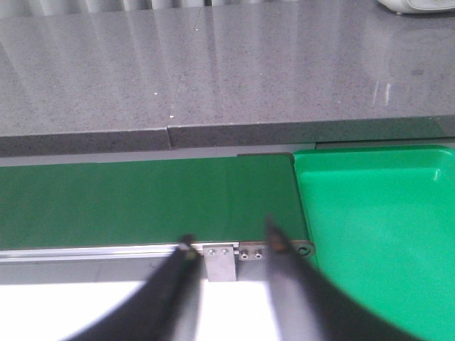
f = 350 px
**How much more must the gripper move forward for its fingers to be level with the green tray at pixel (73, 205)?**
29.2cm

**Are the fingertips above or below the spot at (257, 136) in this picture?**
below

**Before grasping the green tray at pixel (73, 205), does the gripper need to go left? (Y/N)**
Y

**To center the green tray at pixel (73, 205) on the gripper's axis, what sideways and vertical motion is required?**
left by 19.4cm, down by 13.3cm

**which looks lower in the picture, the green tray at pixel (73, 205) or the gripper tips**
the gripper tips

